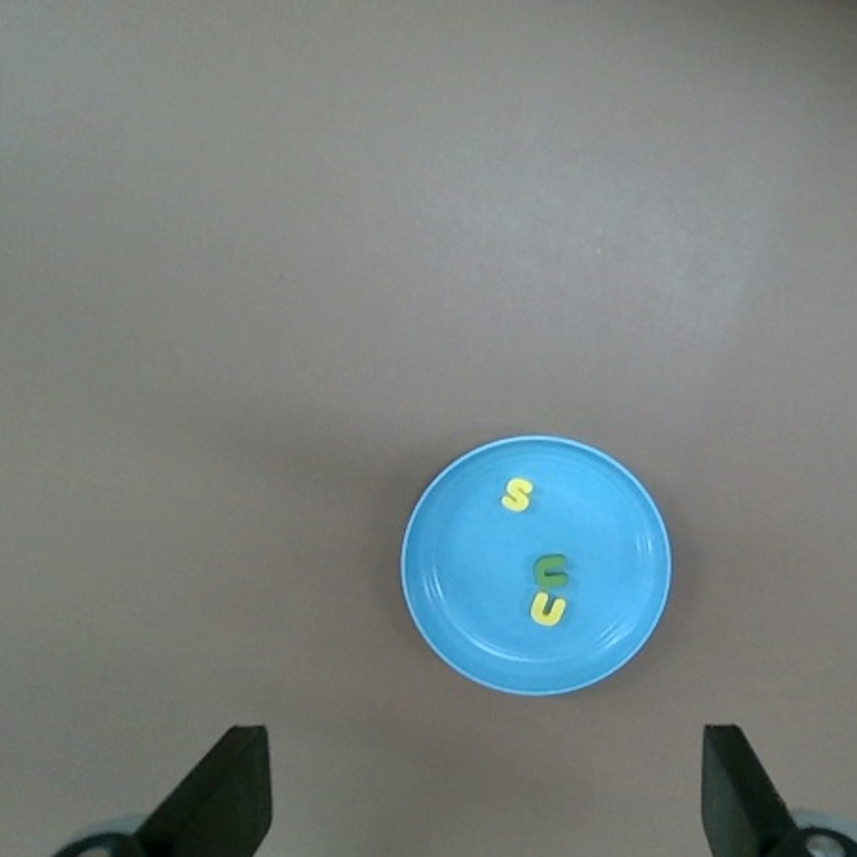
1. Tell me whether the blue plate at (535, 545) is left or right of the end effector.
Right
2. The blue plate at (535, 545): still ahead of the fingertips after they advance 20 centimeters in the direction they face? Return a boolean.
True
